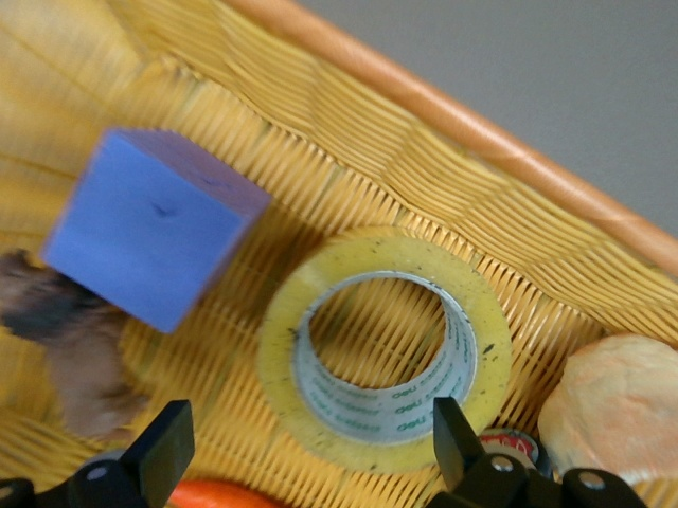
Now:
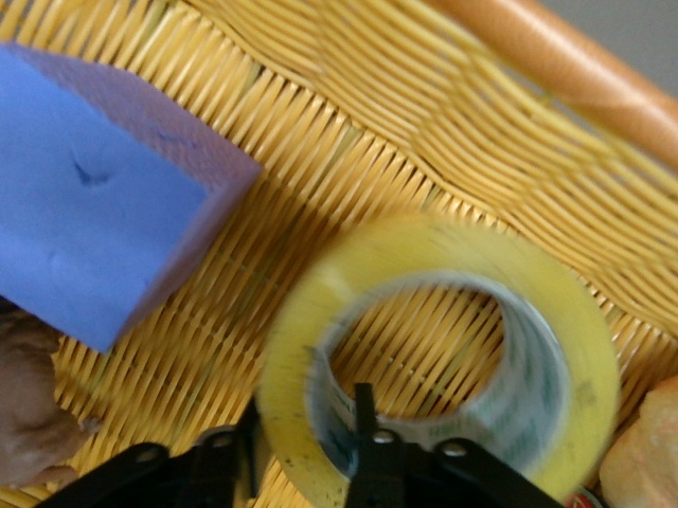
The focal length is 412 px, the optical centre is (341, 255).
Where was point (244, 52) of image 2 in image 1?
[256, 114]
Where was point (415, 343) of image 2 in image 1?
[393, 328]
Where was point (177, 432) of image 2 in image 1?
[208, 406]
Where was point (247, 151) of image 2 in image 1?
[260, 185]
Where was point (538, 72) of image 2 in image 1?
[455, 136]
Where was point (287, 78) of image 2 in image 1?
[289, 132]
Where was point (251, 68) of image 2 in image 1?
[262, 124]
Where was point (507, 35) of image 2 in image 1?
[432, 115]
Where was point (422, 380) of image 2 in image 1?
[399, 357]
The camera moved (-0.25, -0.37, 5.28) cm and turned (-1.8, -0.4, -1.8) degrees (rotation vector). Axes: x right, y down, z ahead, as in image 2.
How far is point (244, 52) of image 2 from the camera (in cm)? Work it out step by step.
In image 1: (256, 114)
Lens distortion: small
Without the rotation = (256, 114) rotated by (1.8, 0.4, 1.8) degrees = (263, 97)
Disparity in y = 97 - 52 = 45 px
Pixels from centre = 97 - 255 = -158 px
Depth = (focal length * move down - pixels from centre * move ahead) / disparity = (412 * (-0.37) - (-158) * 5.28) / 45 = (-152.44 - (-834.24)) / 45 = 681.8 / 45 = 15.2 cm
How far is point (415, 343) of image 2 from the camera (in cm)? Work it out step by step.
In image 1: (393, 328)
Lens distortion: small
Without the rotation = (393, 328) rotated by (1.8, 0.4, 1.8) degrees = (394, 316)
Disparity in y = 316 - 343 = -27 px
Pixels from centre = 316 - 255 = 61 px
Depth = (focal length * move down - pixels from centre * move ahead) / disparity = (412 * (-0.37) - 61 * 5.28) / (-27) = (-152.44 - 322.08) / (-27) = -474.52 / (-27) = 17.6 cm
